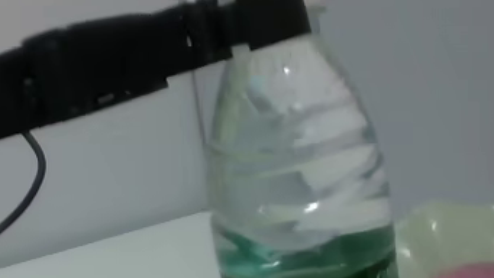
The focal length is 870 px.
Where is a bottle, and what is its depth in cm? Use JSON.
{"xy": [296, 168], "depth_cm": 26.5}
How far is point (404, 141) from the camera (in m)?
0.629
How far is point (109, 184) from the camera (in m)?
0.812
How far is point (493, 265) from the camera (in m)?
0.400
